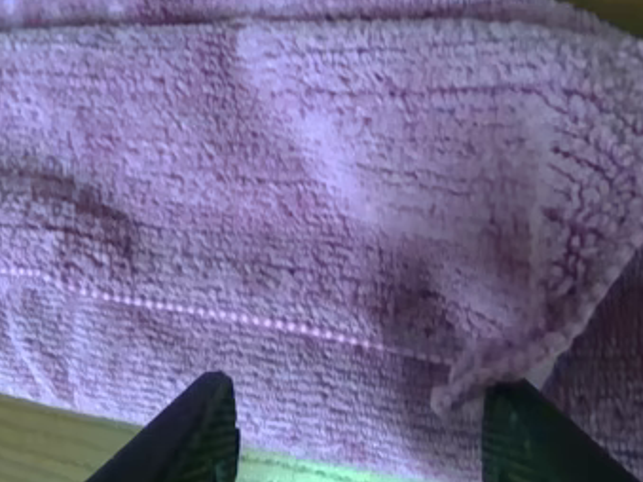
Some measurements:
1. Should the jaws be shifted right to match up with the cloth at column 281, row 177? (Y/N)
N
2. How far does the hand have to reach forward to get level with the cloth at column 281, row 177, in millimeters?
47
